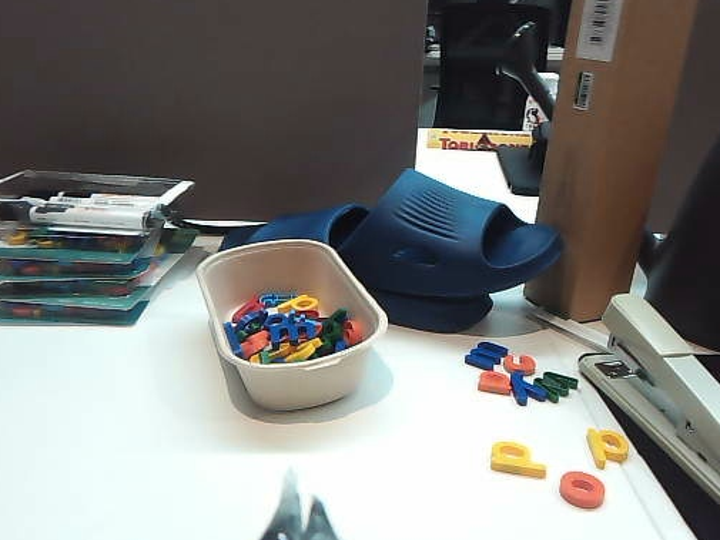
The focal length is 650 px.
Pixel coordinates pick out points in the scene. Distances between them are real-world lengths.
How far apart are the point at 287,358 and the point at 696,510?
10.56 inches

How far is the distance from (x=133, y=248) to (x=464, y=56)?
2329 millimetres

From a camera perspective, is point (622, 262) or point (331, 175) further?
point (331, 175)

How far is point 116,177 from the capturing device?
648mm

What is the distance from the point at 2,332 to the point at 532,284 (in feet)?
1.48

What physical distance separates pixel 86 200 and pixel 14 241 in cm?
7.1

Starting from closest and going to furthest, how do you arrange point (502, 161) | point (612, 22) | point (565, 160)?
1. point (612, 22)
2. point (565, 160)
3. point (502, 161)

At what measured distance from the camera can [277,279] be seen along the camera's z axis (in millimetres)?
566

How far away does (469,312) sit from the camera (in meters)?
0.54

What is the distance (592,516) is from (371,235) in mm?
270

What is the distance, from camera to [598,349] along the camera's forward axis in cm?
52.7

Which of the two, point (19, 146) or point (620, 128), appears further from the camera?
point (19, 146)

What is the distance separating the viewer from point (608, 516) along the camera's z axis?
354 millimetres

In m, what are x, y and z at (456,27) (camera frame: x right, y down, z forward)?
(0.391, -0.979, 2.612)

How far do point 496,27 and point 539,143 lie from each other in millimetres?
1722

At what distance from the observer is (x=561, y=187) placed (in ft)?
1.81

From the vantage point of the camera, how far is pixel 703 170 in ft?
1.77

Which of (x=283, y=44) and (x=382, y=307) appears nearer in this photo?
(x=382, y=307)

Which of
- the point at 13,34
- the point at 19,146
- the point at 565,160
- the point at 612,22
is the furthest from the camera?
the point at 19,146

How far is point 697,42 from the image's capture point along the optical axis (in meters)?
0.65

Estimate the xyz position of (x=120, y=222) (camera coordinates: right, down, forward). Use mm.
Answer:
(-213, -42, 578)

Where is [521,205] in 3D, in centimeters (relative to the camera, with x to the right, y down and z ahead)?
(22.4, -8.9, 89.8)

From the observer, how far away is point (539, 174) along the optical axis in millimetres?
1011
